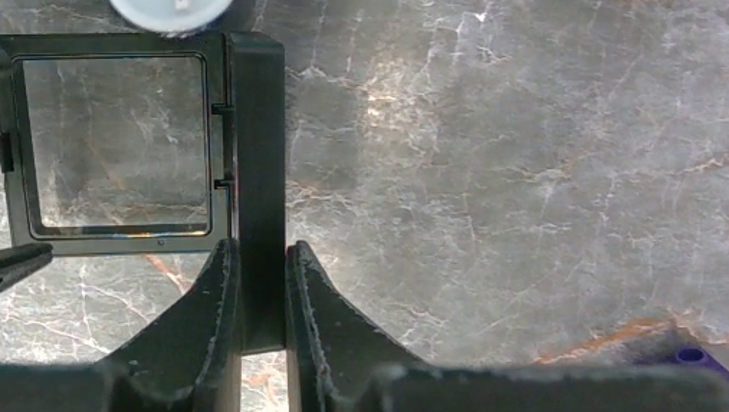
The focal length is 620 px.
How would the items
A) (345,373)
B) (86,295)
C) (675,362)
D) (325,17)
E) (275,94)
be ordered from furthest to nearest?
(675,362) → (86,295) → (325,17) → (275,94) → (345,373)

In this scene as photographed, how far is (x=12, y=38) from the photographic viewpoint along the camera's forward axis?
16.3 centimetres

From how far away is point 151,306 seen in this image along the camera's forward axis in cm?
22.0

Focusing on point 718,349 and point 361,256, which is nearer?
point 361,256

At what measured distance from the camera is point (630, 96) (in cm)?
20.9

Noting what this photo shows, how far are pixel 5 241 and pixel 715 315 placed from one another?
9.92 inches

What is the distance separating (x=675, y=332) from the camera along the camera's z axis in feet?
0.782

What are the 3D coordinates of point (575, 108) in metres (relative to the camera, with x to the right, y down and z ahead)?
(0.066, -0.031, 0.209)

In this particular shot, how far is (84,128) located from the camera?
0.645 feet

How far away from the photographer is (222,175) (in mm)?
187

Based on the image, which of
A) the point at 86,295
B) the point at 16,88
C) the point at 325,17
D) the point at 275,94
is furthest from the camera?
the point at 86,295

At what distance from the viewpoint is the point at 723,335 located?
24.0cm

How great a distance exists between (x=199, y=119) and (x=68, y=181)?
0.169 feet

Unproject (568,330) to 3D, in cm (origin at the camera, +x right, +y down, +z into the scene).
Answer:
(7.1, 4.4, 23.5)

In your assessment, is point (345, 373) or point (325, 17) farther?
point (325, 17)

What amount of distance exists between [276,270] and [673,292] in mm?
161

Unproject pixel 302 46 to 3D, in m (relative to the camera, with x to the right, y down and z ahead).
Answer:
(-0.020, -0.051, 0.195)

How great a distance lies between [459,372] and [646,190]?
8.03 inches

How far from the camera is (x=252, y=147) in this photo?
0.404 ft

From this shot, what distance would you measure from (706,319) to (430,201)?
0.352 feet

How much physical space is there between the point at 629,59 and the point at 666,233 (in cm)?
6.1

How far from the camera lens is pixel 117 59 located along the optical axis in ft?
0.569

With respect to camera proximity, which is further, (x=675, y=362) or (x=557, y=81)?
(x=675, y=362)
